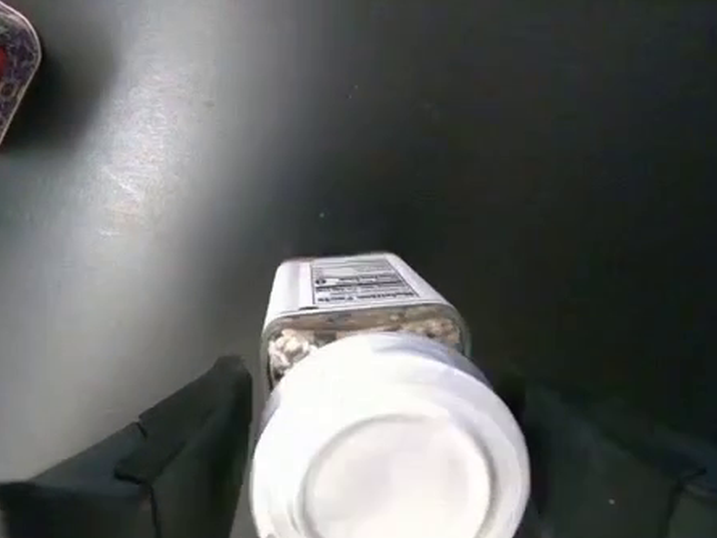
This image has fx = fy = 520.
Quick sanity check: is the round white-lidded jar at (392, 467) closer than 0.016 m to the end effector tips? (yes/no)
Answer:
no
